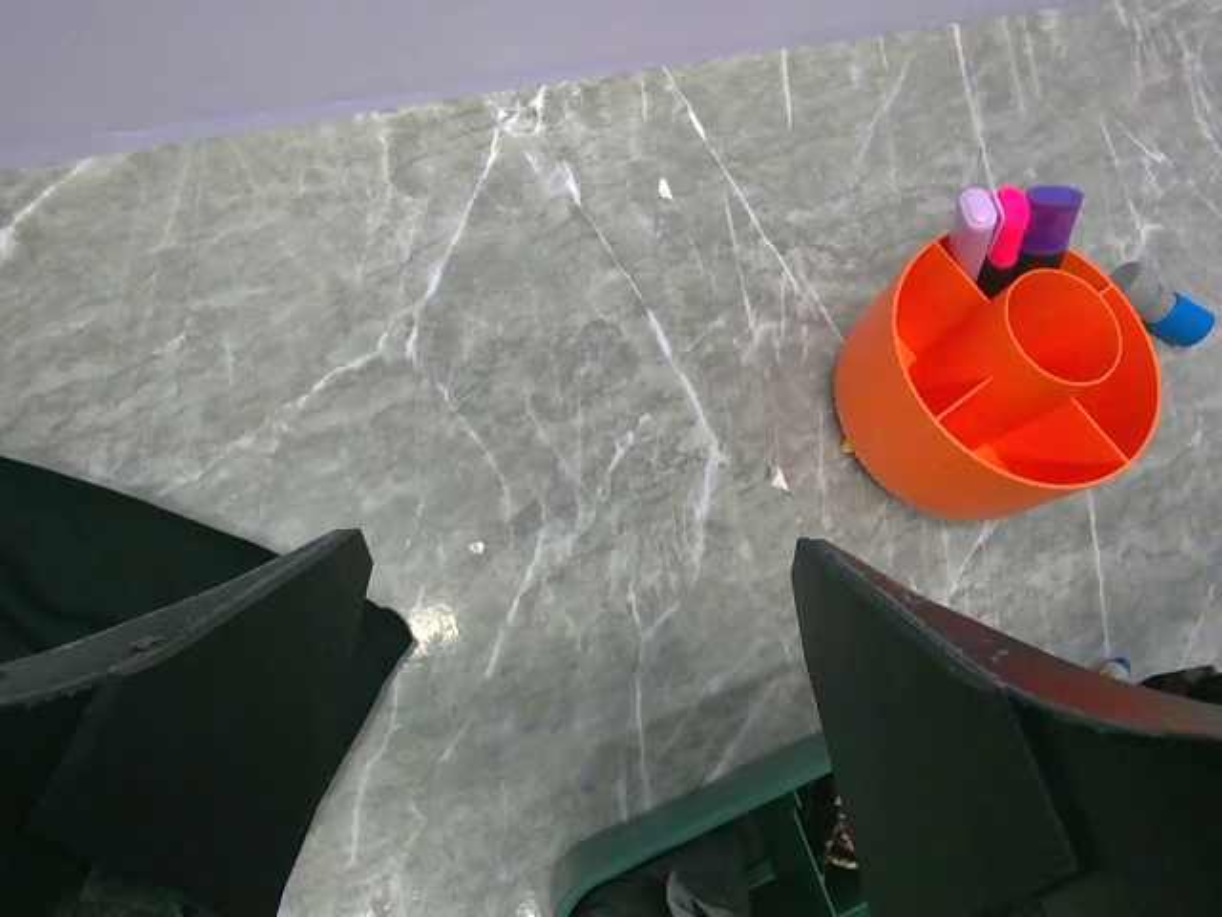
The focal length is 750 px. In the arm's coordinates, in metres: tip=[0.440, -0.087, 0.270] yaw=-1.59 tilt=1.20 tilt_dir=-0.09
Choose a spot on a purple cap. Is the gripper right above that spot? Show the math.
Purple cap: at (1054, 201)
Going straight down, the gripper lands at: (509, 645)
Error right in the image ≈ 0.250 m
Error up in the image ≈ 0.209 m
Image right, in the arm's axes = (cos(yaw), sin(yaw)) = (cos(-1.59), sin(-1.59)) = (-0.019, -1.000)
Image up, in the arm's axes = (-sin(yaw), cos(yaw)) = (1.000, -0.019)
Move = error right × image right + error up × image up = 0.250 × (-0.019, -1.000) + 0.209 × (1.000, -0.019) = (0.204, -0.254) m
Goal = tip + move = (0.440, -0.087) + (0.204, -0.254) = (0.644, -0.341) m
Length of the move = √(0.204² + (-0.254)²) = 0.326 m
Lined up (within 0.02 m)? 0.326 ≥ 0.02, so no
